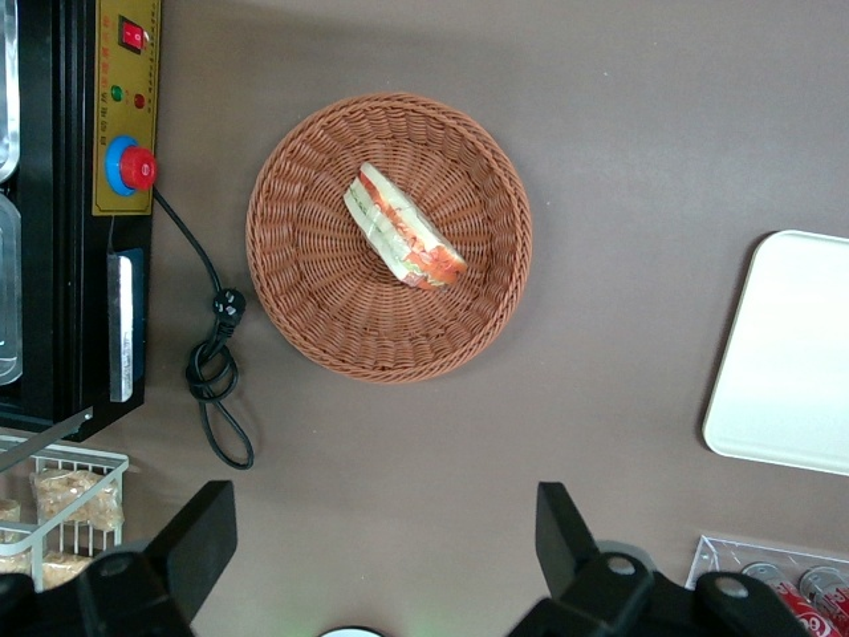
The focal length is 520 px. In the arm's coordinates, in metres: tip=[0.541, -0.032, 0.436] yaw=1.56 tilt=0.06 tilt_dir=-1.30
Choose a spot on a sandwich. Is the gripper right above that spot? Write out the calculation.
Sandwich: at (402, 242)
Spot straight below the gripper: (438, 303)
Offset right in the image ≈ -0.028 m
Offset up in the image ≈ 0.071 m
Image right, in the arm's axes = (cos(yaw), sin(yaw)) = (cos(1.56), sin(1.56)) = (0.011, 1.000)
Image up, in the arm's axes = (-sin(yaw), cos(yaw)) = (-1.000, 0.011)
Move = offset right · image right + offset up · image up = -0.028 · (0.011, 1.000) + 0.071 · (-1.000, 0.011) = (-0.071, -0.027) m
New position = tip + move = (0.541, -0.032) + (-0.071, -0.027) = (0.470, -0.059) m
Length of the move = √((-0.071)² + (-0.027)²) = 0.076 m
Lined up (within 0.02 m)? 0.076 ≥ 0.02, so no
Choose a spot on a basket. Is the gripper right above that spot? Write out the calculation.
Basket: at (305, 320)
Spot straight below the gripper: (438, 303)
Offset right in the image ≈ -0.146 m
Offset up in the image ≈ -0.016 m
Image right, in the arm's axes = (cos(yaw), sin(yaw)) = (cos(1.56), sin(1.56)) = (0.011, 1.000)
Image up, in the arm's axes = (-sin(yaw), cos(yaw)) = (-1.000, 0.011)
Move = offset right · image right + offset up · image up = -0.146 · (0.011, 1.000) + (-0.016) · (-1.000, 0.011) = (0.014, -0.146) m
New position = tip + move = (0.541, -0.032) + (0.014, -0.146) = (0.555, -0.178) m
Length of the move = √(0.014² + (-0.146)²) = 0.147 m
Lined up (within 0.02 m)? 0.147 ≥ 0.02, so no
